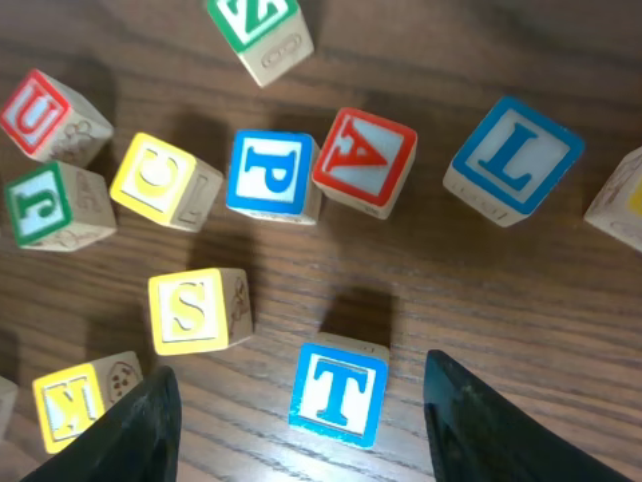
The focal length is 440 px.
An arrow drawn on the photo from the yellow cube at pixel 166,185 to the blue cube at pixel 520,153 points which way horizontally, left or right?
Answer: Right
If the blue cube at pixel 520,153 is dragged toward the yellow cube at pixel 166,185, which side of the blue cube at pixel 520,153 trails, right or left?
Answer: Right
